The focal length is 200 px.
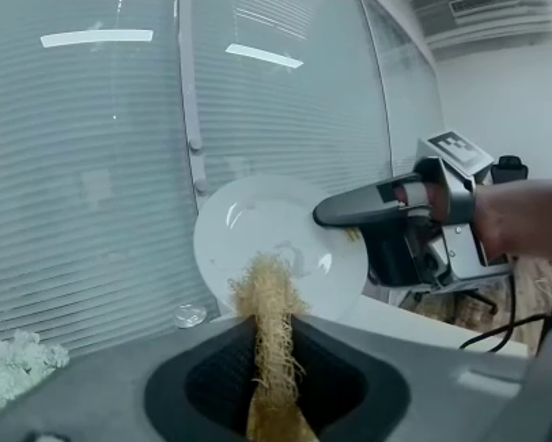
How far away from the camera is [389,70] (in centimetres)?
105.2

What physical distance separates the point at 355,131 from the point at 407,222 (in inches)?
31.92

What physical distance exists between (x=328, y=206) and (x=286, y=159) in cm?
47.6

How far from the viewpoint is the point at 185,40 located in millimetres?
382

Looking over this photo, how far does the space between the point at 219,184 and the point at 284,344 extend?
0.470 metres

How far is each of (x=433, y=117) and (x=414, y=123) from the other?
2.518 feet

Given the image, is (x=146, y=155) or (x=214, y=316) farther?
(x=214, y=316)

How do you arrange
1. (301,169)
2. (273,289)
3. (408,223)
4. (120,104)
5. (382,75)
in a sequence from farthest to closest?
(382,75), (301,169), (120,104), (408,223), (273,289)

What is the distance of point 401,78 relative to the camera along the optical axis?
1172mm

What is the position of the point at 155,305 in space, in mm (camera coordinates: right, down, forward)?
(-291, 206, 434)

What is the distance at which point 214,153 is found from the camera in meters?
0.488

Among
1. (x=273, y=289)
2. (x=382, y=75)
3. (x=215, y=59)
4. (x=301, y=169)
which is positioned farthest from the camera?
(x=382, y=75)

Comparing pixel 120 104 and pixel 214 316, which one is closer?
pixel 120 104

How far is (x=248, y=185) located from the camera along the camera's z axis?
0.191m

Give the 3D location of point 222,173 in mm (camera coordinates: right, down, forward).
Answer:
(-138, -123, 508)

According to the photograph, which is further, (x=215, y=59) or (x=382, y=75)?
(x=382, y=75)

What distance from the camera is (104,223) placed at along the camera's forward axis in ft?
1.158

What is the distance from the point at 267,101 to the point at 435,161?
53.3 cm

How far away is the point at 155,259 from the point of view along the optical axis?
42.9 cm

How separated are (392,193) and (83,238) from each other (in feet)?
1.732

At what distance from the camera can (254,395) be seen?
3.45 inches

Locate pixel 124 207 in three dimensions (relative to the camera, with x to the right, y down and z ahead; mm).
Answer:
(-323, -29, 376)

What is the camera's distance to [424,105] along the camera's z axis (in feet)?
4.997
